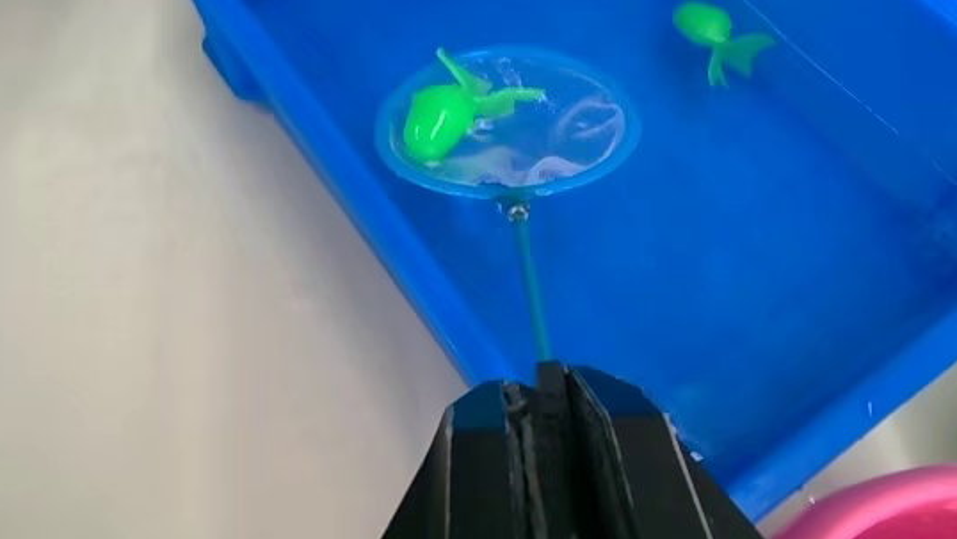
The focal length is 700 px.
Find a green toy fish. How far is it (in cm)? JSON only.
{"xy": [701, 22], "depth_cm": 26.2}
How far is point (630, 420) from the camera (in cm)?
7.3
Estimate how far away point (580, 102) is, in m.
0.231
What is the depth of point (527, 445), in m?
0.074
